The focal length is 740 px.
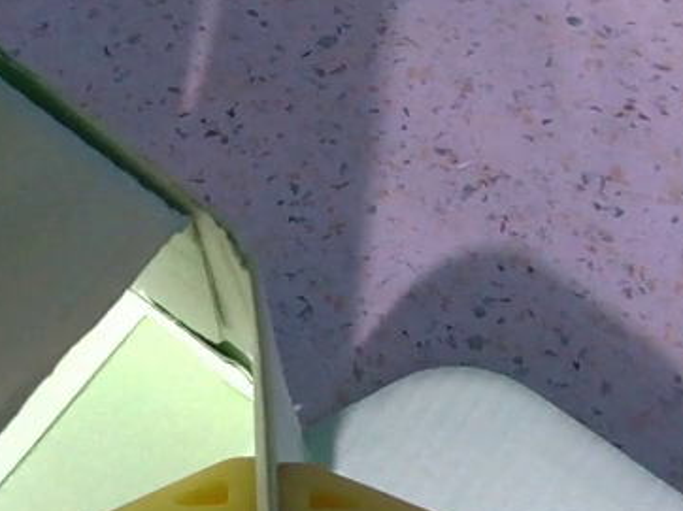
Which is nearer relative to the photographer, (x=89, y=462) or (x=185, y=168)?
(x=89, y=462)

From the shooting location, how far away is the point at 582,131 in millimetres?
181

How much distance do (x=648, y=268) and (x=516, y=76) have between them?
56 mm

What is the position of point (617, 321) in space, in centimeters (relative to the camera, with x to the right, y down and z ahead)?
(5.8, 1.4, 16.5)

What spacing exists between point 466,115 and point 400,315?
0.176 ft

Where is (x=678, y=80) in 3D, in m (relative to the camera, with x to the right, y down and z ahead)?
(0.081, -0.043, 0.187)

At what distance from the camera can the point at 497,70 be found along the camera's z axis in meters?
0.188

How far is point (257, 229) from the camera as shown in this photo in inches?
6.75

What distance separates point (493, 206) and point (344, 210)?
0.112ft

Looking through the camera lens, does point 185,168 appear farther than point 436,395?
Yes

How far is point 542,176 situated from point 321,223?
0.172ft

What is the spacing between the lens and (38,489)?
145 mm

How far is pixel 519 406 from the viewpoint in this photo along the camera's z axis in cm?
15.1

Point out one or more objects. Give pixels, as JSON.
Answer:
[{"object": "thin upright wall", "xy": [244, 315]}]

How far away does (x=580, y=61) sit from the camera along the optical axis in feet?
0.619

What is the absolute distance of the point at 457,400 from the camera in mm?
151

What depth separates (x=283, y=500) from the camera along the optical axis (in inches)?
3.11
